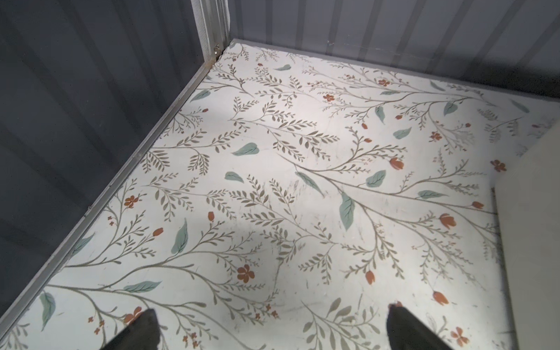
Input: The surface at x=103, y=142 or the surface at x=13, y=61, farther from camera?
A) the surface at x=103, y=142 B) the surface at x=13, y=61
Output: A
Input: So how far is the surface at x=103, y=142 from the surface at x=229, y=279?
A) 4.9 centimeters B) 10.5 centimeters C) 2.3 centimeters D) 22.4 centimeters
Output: D
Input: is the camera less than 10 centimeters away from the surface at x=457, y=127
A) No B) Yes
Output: A
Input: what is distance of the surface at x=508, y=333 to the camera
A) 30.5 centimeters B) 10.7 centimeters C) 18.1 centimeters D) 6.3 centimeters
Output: C
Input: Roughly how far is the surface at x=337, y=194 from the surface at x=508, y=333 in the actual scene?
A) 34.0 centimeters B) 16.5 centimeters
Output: B
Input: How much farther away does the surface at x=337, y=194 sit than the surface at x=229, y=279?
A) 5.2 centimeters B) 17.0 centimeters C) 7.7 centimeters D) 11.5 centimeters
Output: A
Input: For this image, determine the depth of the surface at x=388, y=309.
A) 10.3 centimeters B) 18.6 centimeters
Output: B
